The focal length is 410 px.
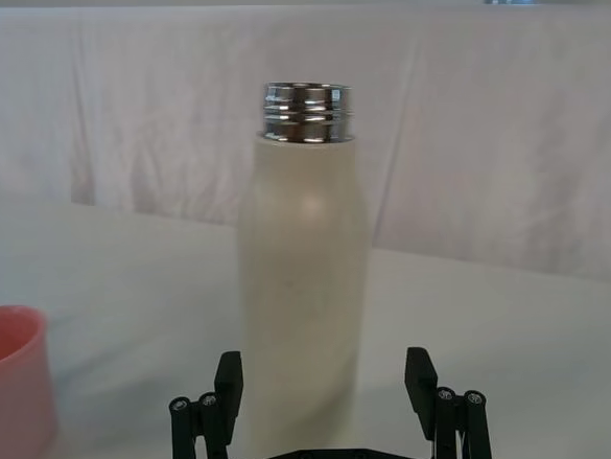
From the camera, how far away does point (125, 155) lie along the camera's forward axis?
2.310 feet

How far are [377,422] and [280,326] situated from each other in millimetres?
151

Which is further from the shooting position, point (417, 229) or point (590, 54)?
point (417, 229)

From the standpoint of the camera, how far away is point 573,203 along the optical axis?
527 millimetres

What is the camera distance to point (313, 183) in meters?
0.176

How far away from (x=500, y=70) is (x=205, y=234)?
0.445 metres

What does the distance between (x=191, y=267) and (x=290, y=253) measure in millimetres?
352

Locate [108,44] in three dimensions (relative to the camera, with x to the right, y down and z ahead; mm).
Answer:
(-310, -291, 643)

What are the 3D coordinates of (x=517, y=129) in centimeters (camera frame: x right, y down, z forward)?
(26.9, -12.7, 51.5)

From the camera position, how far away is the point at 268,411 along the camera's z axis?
0.682 feet

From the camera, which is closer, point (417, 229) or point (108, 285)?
point (108, 285)

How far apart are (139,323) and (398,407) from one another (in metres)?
0.248

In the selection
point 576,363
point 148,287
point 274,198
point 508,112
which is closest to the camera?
point 274,198

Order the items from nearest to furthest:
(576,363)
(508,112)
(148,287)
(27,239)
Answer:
(576,363) → (148,287) → (508,112) → (27,239)

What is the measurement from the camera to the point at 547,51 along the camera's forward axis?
1.570 feet

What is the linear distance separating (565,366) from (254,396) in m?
0.288

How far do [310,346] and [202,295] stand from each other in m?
0.276

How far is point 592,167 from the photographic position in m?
0.508

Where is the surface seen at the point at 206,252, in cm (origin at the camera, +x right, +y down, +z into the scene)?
(-13.0, 3.0, 54.0)

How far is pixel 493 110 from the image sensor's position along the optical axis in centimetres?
51.5

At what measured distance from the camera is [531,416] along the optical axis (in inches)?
11.71

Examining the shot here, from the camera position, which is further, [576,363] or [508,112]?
[508,112]

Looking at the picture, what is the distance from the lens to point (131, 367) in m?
0.335
